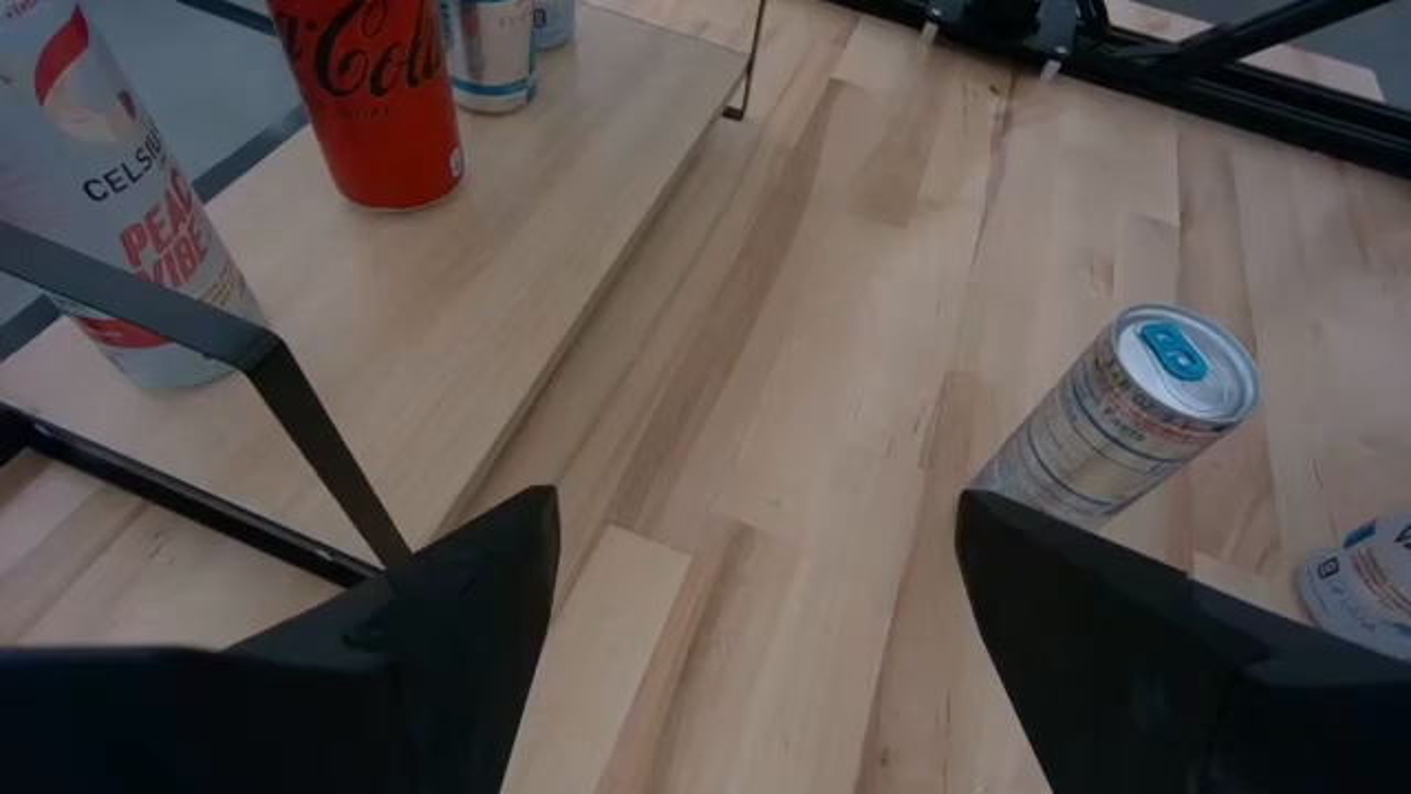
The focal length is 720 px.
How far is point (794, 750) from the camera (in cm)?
28.7
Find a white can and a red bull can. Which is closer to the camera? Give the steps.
White can: pixel (95, 188), depth ≈ 21.6 cm
Red bull can: pixel (1154, 395), depth ≈ 23.9 cm
Comparison: 21.6 < 23.9
Closer to the camera: white can
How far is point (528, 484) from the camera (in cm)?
33.9
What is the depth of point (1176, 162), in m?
0.568
